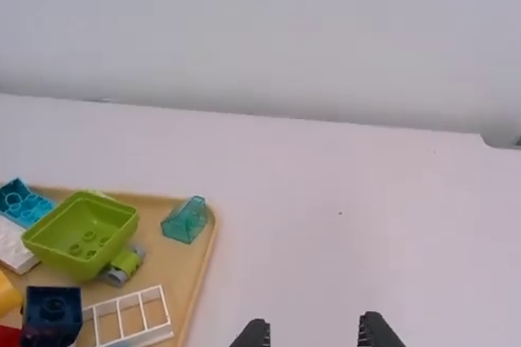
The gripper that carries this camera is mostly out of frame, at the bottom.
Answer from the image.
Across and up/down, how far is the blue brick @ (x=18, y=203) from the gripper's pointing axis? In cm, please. left: 28, down: 11
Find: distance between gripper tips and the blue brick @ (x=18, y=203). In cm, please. 40
